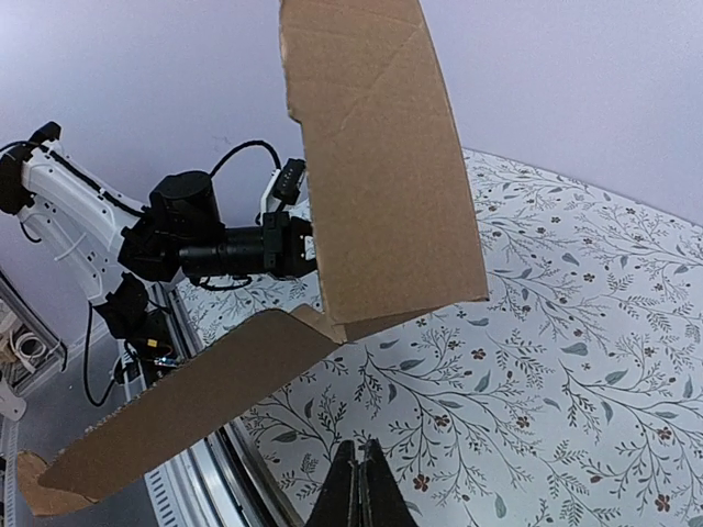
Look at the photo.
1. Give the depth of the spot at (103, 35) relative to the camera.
approx. 509 mm
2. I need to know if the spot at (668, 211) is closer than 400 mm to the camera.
no
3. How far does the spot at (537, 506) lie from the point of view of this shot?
approx. 271 mm
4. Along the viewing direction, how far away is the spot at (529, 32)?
approx. 526 mm
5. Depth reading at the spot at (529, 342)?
approx. 415 mm
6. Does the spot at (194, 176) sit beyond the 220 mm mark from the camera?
yes
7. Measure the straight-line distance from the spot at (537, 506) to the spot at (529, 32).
approx. 699 mm
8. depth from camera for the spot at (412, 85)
approx. 134 mm
